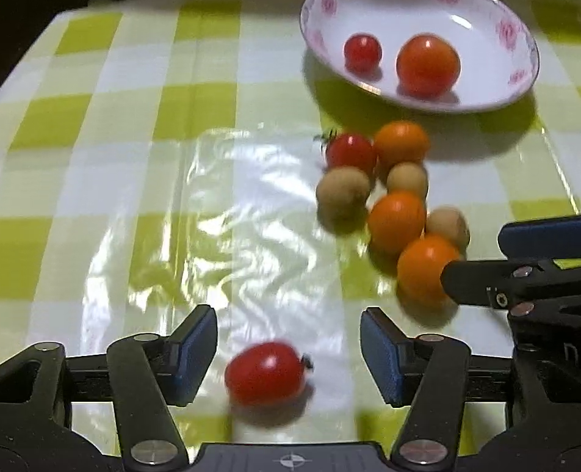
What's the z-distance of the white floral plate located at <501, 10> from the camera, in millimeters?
308
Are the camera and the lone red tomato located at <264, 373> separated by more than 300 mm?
Nope.
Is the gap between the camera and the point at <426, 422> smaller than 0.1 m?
Yep.
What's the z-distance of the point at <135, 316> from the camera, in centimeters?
21.3
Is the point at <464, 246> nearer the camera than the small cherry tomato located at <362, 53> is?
Yep.
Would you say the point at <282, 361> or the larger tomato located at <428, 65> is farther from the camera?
larger tomato located at <428, 65>
